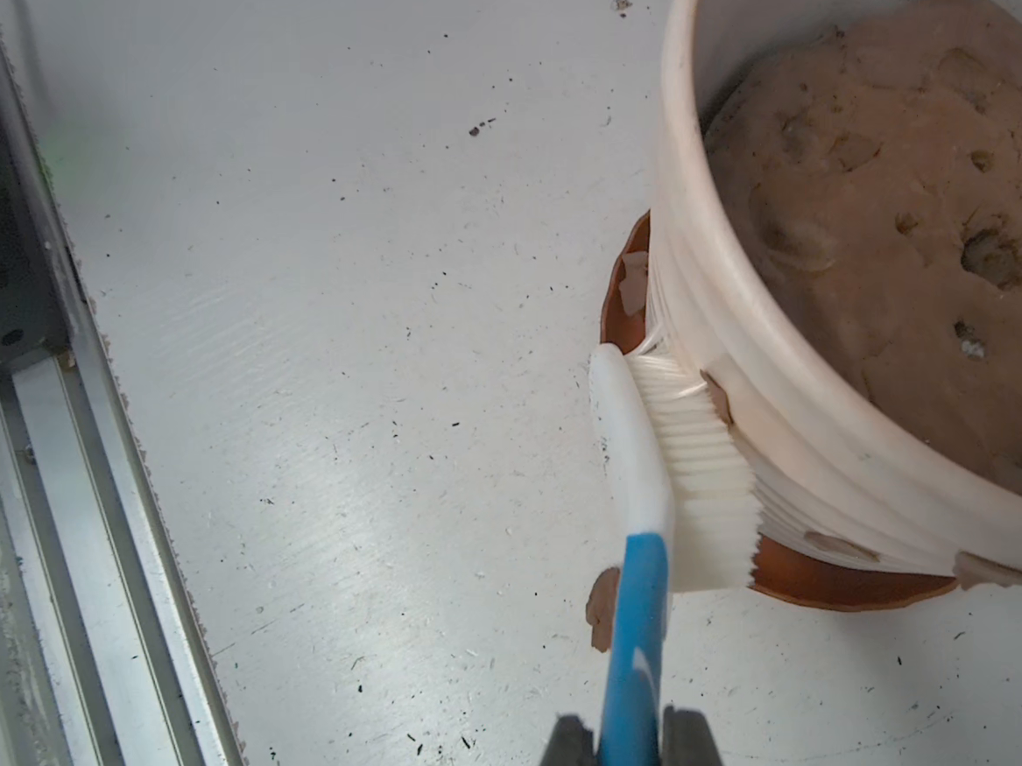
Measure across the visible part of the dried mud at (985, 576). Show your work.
True size ~ 1.5 cm
Opposite edges: (954, 567), (1019, 586)
Size in pixels = sqrt((1019 - 954)**2 + (586 - 567)**2) = 68 px
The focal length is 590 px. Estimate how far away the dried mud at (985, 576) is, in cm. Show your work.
Distance = focal length * true size / size in pixels = 590 * 1.5 / 68 = 13.0 cm
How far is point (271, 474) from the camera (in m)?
0.274
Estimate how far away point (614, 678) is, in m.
0.087
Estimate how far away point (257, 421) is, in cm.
28.0
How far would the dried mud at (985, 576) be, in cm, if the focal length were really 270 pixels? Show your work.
Distance = focal length * true size / size in pixels = 270 * 1.5 / 68 = 6.0 cm
